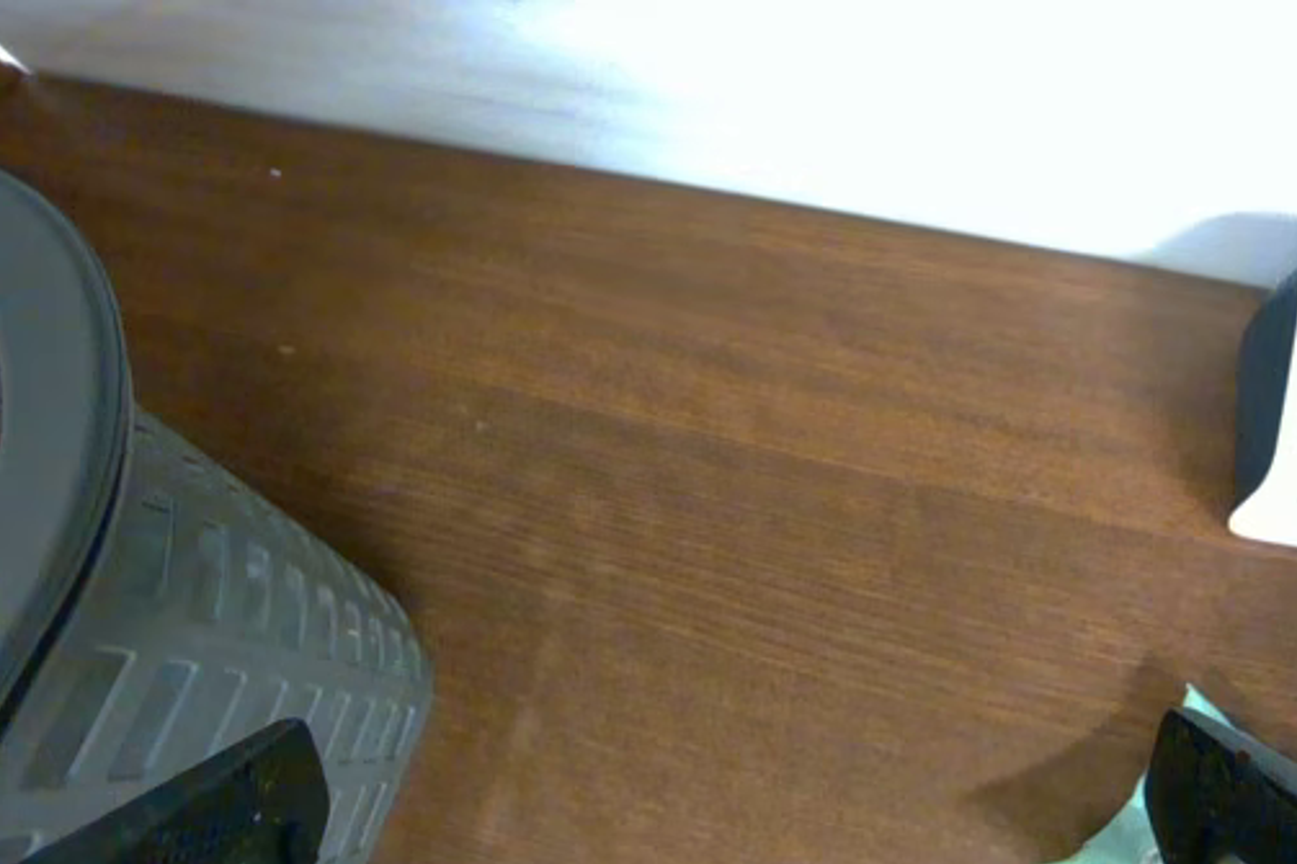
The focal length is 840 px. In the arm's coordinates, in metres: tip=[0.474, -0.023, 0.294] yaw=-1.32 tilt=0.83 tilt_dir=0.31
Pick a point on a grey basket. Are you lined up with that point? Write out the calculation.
Grey basket: at (148, 620)
Where the gripper would land if lowered straight down: (777, 786)
Offset right in the image ≈ -0.139 m
Offset up in the image ≈ 0.030 m
Image right, in the arm's axes = (cos(yaw), sin(yaw)) = (cos(-1.32), sin(-1.32)) = (0.248, -0.969)
Image up, in the arm's axes = (-sin(yaw), cos(yaw)) = (0.969, 0.248)
Move = offset right × image right + offset up × image up = -0.139 × (0.248, -0.969) + 0.030 × (0.969, 0.248) = (-0.005, 0.142) m
Target = tip + move = (0.474, -0.023) + (-0.005, 0.142) = (0.469, 0.119) m
Length of the move = √((-0.005)² + 0.142²) = 0.142 m
Lined up (within 0.02 m)? 0.142 ≥ 0.02, so no
